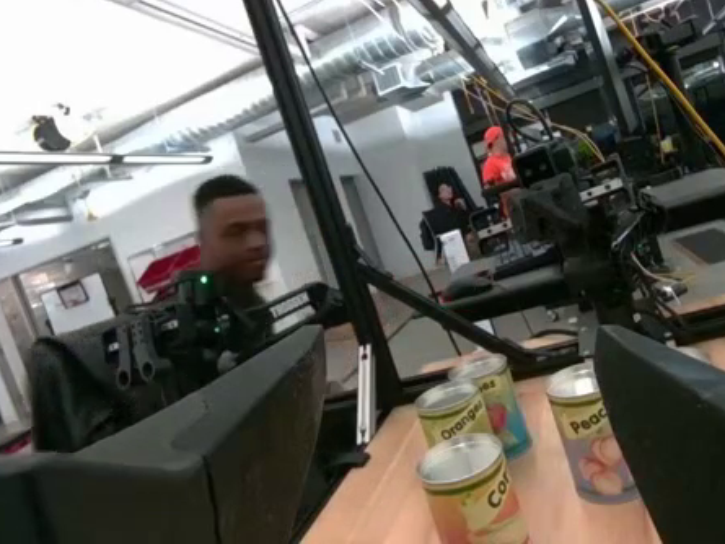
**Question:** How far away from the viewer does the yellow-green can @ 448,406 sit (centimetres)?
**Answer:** ~49.6 cm

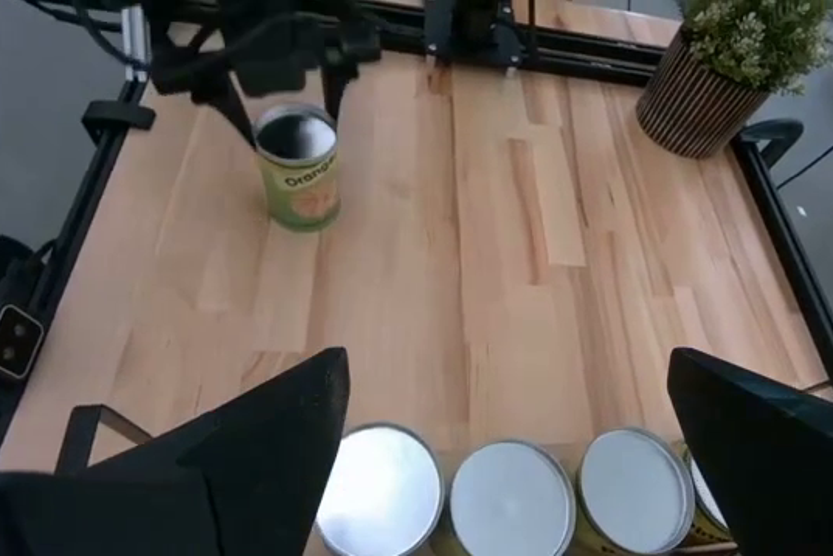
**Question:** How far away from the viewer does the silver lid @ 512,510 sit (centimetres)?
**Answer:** ~26.1 cm

